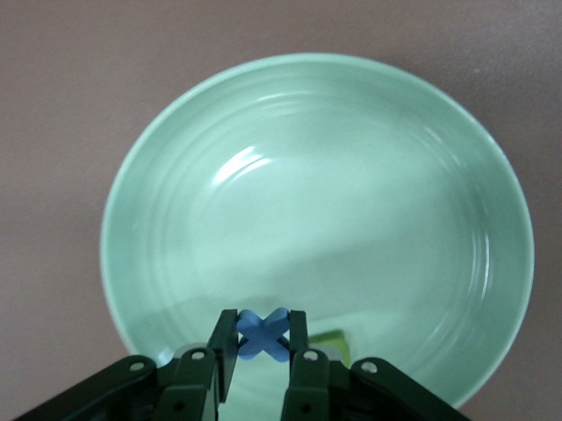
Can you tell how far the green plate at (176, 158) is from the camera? 0.166 meters.
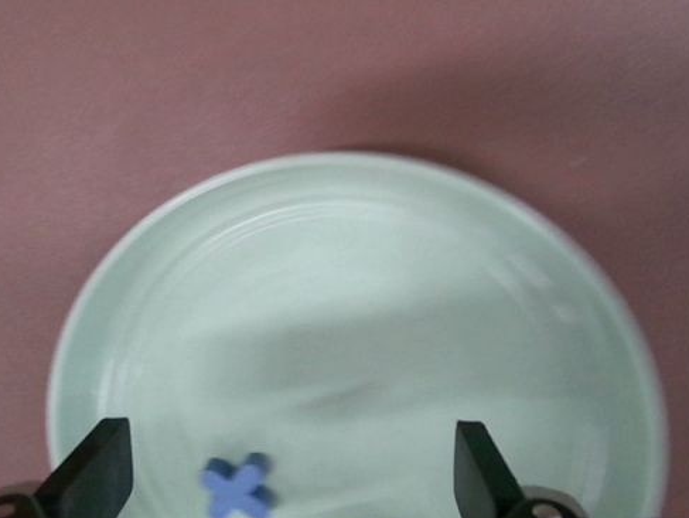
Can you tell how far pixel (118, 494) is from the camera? 0.142 meters.
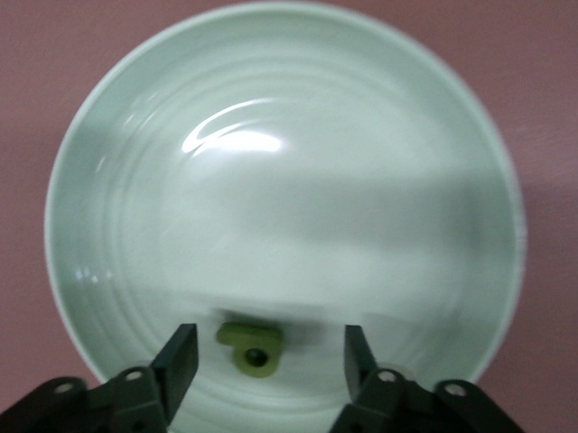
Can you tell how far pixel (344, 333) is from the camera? 0.158 meters.
